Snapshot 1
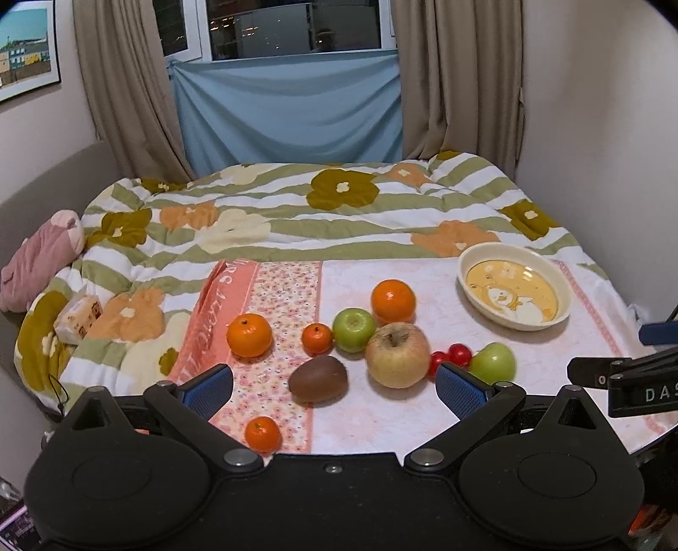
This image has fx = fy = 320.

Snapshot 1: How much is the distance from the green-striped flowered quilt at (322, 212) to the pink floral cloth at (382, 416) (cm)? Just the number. 82.6
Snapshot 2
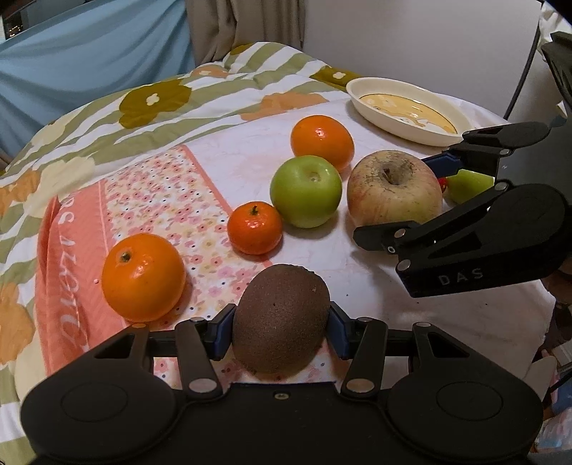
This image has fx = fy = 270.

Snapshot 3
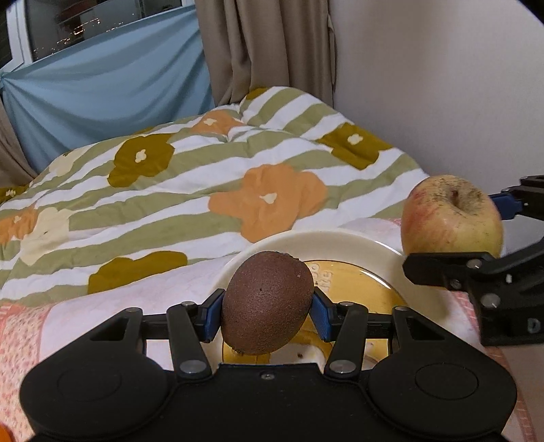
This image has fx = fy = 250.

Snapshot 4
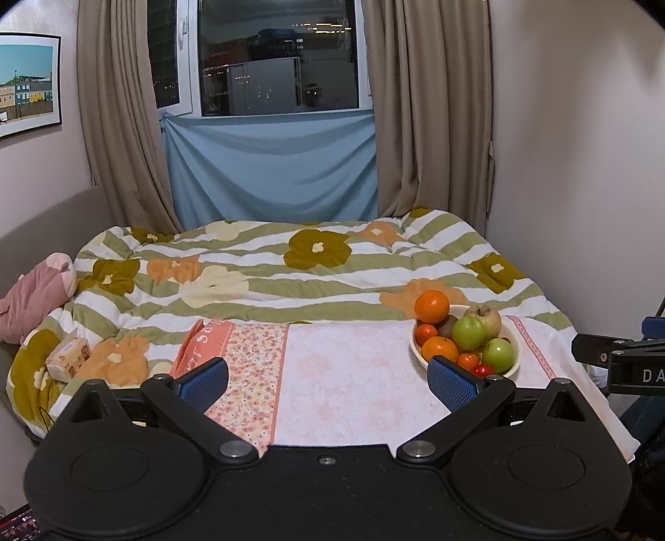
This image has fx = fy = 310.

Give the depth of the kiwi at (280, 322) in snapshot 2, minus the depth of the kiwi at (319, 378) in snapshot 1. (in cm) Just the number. -20.7
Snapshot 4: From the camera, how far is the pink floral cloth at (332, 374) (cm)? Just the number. 47.6
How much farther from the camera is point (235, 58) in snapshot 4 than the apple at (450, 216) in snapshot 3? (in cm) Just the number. 116.5
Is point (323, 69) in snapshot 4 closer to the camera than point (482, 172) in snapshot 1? No.
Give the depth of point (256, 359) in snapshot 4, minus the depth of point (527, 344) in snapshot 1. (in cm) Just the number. 13.3
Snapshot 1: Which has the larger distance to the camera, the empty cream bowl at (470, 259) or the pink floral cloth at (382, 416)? empty cream bowl
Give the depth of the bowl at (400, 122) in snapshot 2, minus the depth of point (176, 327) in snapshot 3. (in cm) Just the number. 18.0
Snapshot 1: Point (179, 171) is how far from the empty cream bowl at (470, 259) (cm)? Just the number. 150.1
